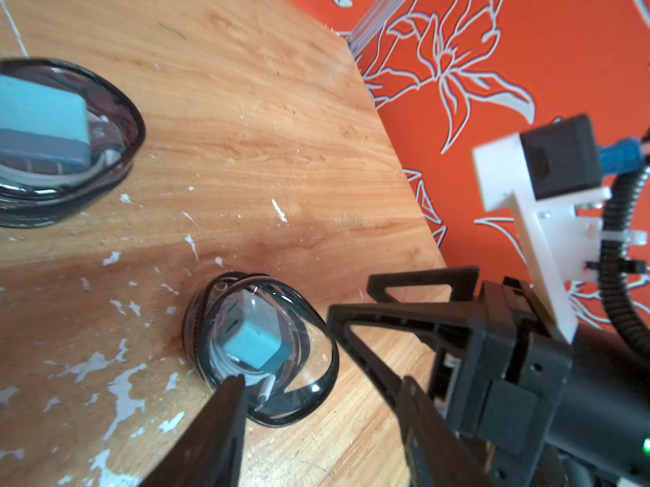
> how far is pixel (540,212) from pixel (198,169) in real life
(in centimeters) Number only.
25.8
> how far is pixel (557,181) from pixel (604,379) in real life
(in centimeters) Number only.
8.5
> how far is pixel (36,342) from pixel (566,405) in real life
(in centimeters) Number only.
26.0
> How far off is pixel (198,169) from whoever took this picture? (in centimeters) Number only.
25.2
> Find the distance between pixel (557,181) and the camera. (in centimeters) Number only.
13.2
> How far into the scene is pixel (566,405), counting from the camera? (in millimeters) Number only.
119
